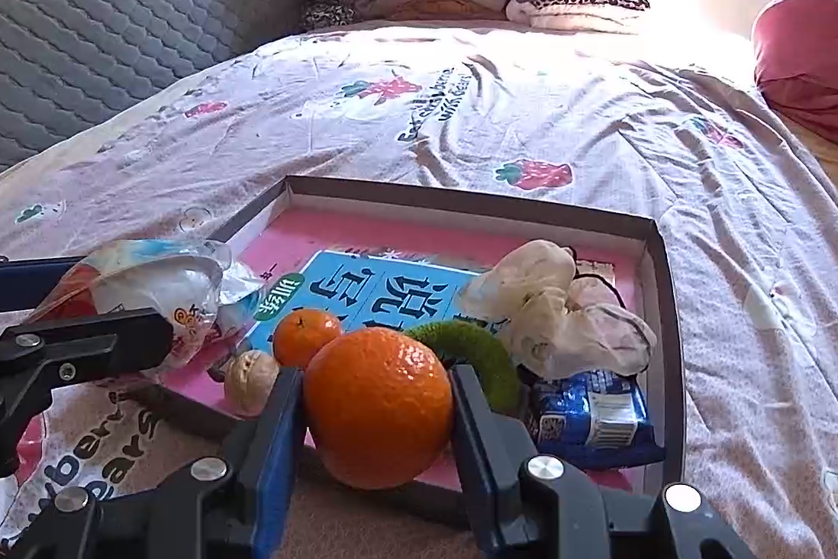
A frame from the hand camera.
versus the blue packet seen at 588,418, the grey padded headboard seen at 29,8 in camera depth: farther
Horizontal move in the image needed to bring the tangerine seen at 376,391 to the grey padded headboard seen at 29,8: left.
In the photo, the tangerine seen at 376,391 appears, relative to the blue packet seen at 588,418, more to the left.
